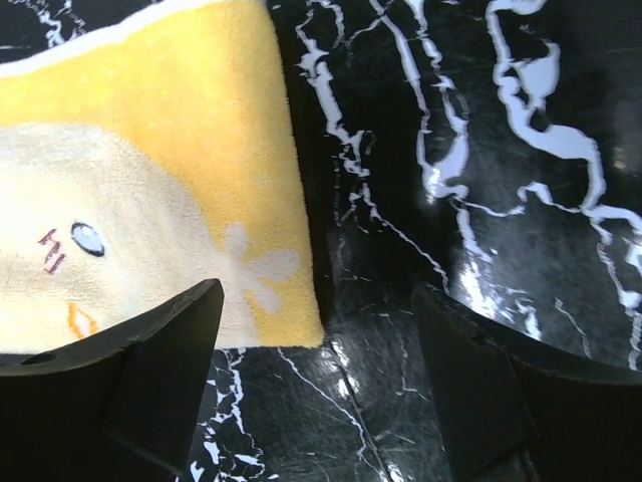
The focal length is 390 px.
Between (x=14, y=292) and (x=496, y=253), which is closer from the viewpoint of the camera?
(x=496, y=253)

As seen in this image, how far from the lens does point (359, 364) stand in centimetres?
18.6

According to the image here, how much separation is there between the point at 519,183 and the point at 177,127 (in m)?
0.141

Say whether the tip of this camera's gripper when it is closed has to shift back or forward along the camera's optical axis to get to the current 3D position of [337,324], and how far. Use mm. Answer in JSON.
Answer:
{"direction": "forward", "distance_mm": 35}

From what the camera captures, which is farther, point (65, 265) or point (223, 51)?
point (65, 265)

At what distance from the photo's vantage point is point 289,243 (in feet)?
0.516

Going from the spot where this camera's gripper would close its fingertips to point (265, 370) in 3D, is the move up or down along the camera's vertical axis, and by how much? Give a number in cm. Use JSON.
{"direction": "down", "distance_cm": 4.3}

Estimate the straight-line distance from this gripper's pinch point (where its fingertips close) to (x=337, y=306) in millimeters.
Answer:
35

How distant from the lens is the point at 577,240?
158mm

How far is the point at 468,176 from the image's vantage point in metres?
0.160

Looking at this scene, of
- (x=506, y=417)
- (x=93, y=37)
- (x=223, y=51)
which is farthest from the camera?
(x=93, y=37)

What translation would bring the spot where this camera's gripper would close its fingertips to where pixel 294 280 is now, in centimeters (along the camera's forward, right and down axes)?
(1.2, -1.0, -0.5)

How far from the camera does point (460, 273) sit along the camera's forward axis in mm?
169

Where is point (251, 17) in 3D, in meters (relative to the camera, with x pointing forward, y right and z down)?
(0.145, -0.027, -0.085)

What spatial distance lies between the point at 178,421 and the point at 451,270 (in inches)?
4.75

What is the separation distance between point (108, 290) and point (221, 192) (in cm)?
7.7

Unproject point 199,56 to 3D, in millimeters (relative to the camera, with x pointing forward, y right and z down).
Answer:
(150, -48, -73)

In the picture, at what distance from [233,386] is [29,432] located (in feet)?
0.499

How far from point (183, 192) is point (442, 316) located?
0.371ft

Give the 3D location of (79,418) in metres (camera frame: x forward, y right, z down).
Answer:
(0.062, -0.039, 0.028)

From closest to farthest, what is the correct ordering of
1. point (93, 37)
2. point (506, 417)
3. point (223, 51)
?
1. point (506, 417)
2. point (223, 51)
3. point (93, 37)

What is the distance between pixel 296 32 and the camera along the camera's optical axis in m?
0.159

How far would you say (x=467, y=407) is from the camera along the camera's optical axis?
9.7 cm

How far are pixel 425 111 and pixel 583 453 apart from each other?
131mm

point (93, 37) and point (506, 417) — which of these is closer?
point (506, 417)

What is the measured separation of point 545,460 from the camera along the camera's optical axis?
0.219ft

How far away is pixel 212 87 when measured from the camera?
15.1 cm
